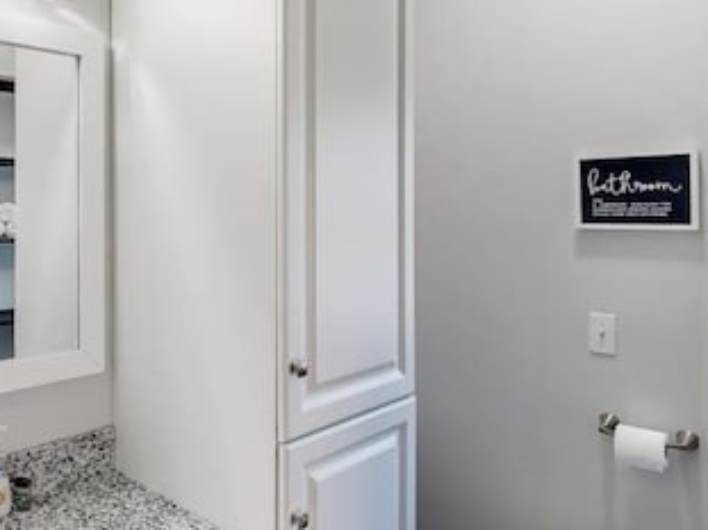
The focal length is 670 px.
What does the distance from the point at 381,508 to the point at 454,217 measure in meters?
1.07

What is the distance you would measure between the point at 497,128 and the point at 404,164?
74 centimetres

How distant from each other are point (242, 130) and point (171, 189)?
0.26 meters

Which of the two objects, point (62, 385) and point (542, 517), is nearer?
point (62, 385)

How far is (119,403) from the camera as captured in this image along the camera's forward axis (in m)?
1.63

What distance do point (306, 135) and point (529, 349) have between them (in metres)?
1.24

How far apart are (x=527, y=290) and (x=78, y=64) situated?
1506mm

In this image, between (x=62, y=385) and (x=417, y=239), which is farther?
(x=417, y=239)

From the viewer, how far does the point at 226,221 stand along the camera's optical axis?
136 cm

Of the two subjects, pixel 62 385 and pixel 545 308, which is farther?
pixel 545 308

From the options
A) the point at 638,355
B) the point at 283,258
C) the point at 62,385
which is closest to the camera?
the point at 283,258

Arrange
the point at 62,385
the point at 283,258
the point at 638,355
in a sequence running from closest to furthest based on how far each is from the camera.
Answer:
1. the point at 283,258
2. the point at 62,385
3. the point at 638,355

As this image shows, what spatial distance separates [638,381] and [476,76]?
103cm

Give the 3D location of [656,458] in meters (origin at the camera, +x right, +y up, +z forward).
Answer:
(0.76, -0.49, 2.00)

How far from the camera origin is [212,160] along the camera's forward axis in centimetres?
137

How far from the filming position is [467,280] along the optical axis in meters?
2.36

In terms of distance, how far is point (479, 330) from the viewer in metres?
2.35

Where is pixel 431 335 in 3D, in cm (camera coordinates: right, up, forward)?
(24, -23, 244)

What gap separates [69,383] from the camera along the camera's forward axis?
5.08 feet

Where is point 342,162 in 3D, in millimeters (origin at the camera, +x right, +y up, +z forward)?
(-31, 219, 1427)

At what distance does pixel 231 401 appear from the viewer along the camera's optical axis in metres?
1.40

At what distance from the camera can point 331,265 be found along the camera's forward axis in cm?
142

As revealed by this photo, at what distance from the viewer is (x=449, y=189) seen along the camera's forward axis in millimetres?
2368
